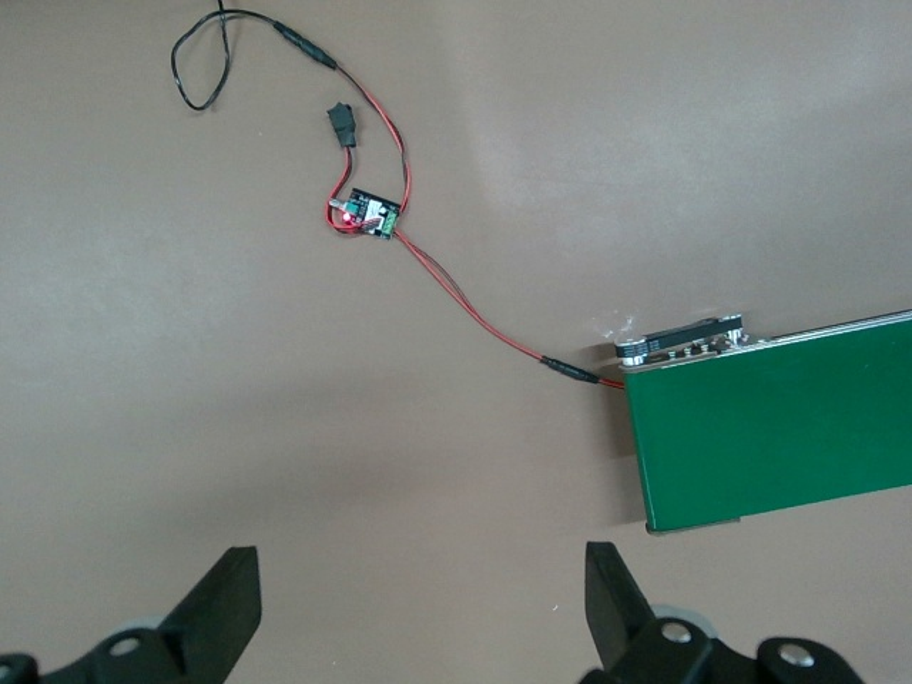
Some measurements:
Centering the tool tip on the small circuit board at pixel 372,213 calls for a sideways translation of 73 millimeters to the left.
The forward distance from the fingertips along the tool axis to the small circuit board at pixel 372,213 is 373 millimeters.
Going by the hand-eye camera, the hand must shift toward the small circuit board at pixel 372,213 up.
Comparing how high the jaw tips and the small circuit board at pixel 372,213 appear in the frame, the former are lower.
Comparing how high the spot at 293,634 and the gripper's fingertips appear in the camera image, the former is lower.
